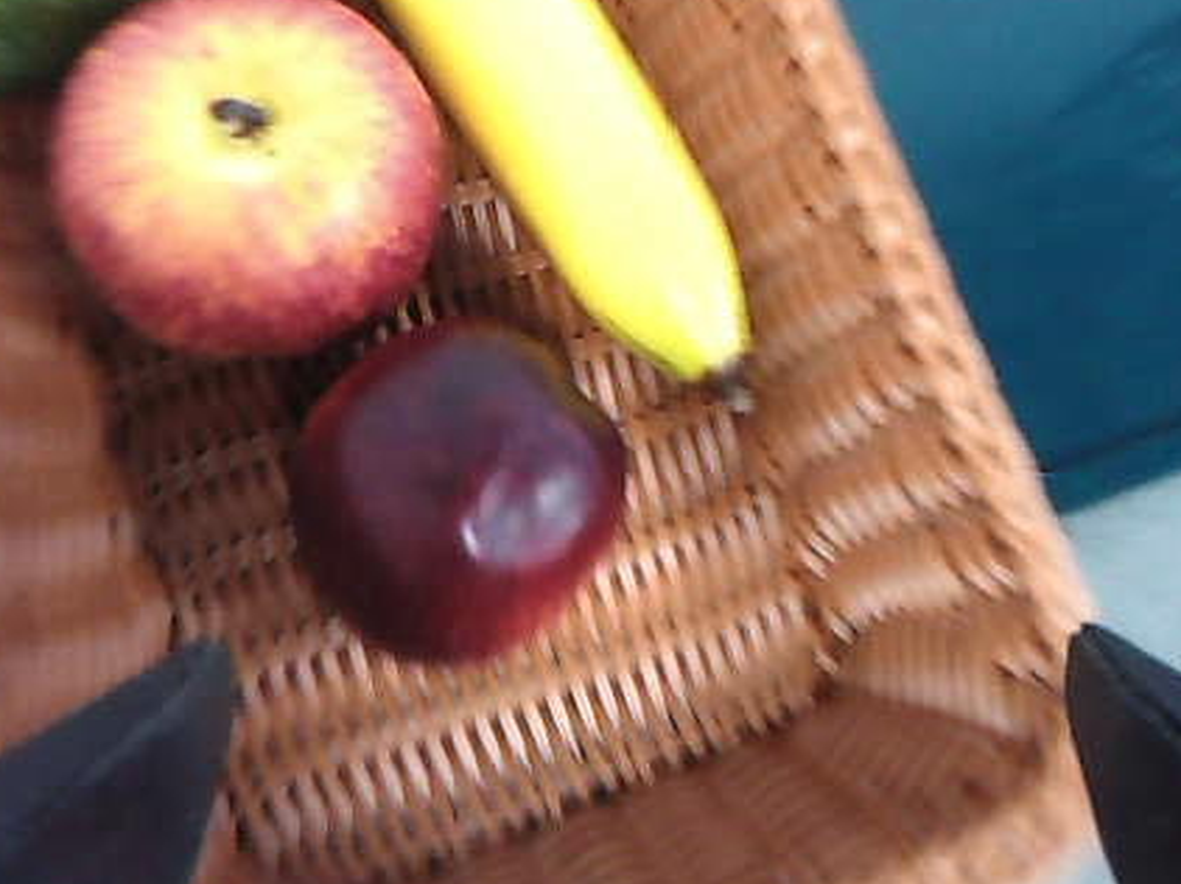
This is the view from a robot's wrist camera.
If a vertical crop line were drawn between the red-yellow peach and the plum, which side, left or right, should you keep to retain the red-yellow peach?
a) right b) left
=> b)
Seen from the camera, which direction should I sweep my arm to get from the red-yellow peach over to the banana: right or left?
a) right b) left
=> a)
Which side of the photo, top or bottom, should a crop start from so that the red-yellow peach disappears before the plum?
a) top b) bottom
=> a)
